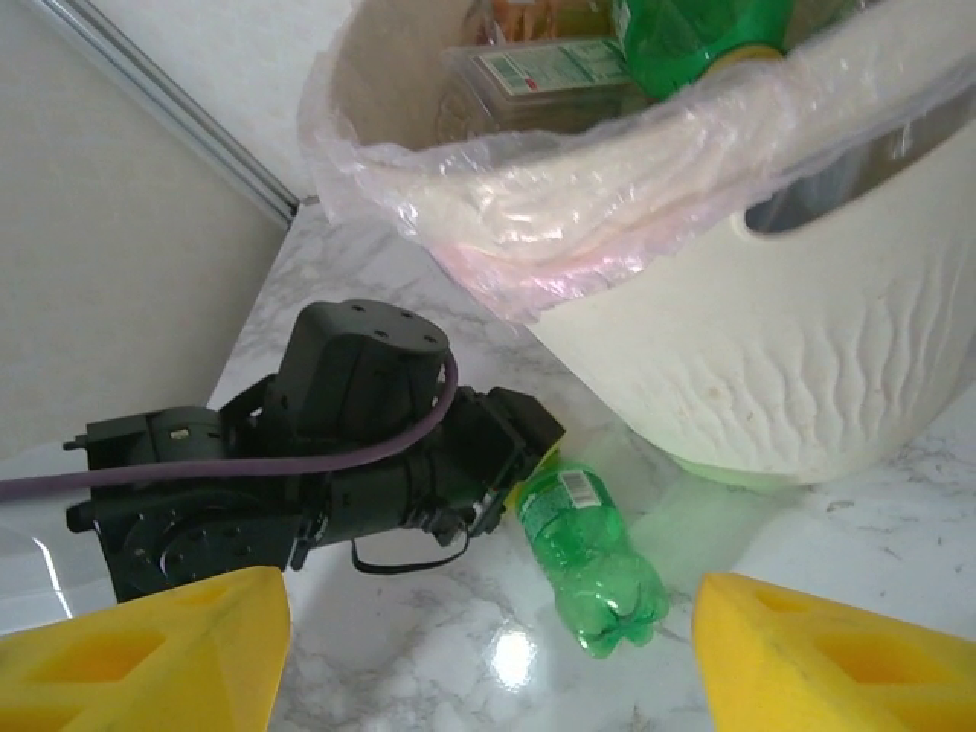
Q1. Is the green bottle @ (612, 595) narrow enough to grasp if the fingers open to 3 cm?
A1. no

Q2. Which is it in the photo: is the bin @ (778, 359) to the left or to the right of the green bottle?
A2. right

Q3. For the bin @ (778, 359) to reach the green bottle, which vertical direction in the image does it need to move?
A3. down

